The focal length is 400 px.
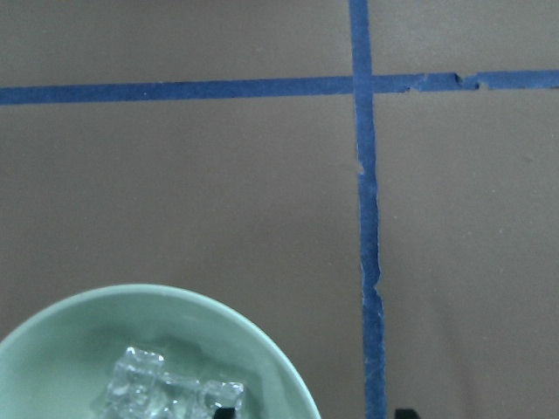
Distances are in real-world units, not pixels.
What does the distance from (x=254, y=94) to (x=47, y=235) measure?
128mm

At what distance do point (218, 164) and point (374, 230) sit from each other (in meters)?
0.085

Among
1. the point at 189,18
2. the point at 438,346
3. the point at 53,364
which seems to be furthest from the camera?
the point at 189,18

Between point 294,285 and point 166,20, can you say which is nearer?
point 294,285

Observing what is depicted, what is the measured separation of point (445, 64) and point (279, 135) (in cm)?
9.3

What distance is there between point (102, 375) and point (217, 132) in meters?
0.128

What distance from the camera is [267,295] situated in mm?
196

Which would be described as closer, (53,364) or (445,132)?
(53,364)

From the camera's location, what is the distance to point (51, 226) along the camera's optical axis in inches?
8.09

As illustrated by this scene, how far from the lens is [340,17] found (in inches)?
8.47

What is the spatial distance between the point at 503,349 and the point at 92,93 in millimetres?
242

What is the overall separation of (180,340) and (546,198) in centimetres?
18.8

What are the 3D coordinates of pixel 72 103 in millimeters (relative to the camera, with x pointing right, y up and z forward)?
(-111, 56, 215)

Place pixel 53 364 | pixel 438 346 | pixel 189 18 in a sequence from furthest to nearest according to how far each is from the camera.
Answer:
pixel 189 18
pixel 438 346
pixel 53 364

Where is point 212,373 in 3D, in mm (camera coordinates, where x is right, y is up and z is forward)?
(-31, -76, 186)

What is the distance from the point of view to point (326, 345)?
0.627ft

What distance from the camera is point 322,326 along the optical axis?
0.193 m

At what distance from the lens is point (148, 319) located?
175mm

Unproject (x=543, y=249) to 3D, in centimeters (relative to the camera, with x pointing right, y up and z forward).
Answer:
(12.6, -2.0, 19.3)

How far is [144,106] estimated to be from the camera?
8.37 inches

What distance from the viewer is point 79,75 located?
0.712 ft

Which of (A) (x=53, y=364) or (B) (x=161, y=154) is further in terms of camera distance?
(B) (x=161, y=154)

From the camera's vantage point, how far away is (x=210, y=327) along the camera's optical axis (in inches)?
6.90
